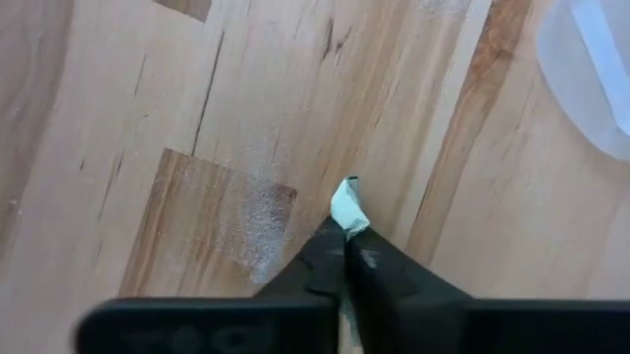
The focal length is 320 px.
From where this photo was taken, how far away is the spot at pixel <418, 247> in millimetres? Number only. 116
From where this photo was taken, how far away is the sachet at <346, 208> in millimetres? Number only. 102
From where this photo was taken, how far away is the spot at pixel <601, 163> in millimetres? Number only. 129
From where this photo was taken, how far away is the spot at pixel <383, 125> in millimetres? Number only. 109
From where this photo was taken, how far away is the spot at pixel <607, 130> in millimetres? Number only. 128
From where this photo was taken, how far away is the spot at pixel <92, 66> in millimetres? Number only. 89
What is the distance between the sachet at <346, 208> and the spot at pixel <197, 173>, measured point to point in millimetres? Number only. 48
